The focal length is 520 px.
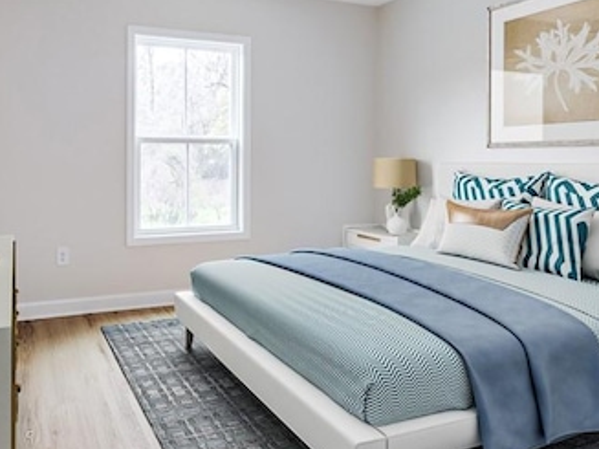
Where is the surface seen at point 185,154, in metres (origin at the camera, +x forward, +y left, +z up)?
(4.09, 0.94, 0.57)

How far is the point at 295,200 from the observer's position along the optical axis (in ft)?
15.3

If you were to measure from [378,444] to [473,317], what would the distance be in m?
0.69

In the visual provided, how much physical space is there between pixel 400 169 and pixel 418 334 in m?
2.64

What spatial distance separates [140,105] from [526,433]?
3133mm

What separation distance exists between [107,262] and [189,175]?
968 millimetres

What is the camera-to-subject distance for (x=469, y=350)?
1.93 metres

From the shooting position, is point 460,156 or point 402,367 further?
point 460,156

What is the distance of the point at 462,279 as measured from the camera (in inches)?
104

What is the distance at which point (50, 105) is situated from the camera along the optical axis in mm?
3411

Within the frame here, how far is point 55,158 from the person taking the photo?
3480 mm

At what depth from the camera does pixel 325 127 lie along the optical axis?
4750 millimetres

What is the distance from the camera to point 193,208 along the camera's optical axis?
4.20 metres

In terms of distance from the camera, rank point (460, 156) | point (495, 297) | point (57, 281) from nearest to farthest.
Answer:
point (495, 297), point (57, 281), point (460, 156)

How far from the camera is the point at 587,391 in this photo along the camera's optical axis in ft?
7.08

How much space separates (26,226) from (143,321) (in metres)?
1.08

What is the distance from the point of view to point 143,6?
3.69 meters

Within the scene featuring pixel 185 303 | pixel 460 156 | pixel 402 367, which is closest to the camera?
pixel 402 367

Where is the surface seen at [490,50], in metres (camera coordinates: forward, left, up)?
(3.92, -1.30, 1.25)

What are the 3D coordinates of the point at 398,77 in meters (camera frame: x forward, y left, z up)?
(4.75, -0.83, 1.31)

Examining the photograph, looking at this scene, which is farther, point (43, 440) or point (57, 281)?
point (57, 281)

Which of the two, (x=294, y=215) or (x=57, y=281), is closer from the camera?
(x=57, y=281)

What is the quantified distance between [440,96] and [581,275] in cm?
192
